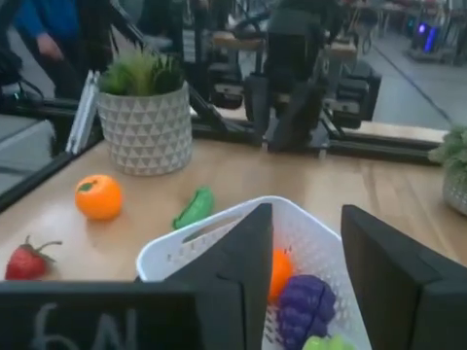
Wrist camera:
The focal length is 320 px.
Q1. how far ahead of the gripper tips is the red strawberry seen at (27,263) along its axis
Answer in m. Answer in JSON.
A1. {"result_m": 0.153}

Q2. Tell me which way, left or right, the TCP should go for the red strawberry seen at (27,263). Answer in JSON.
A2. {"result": "left"}

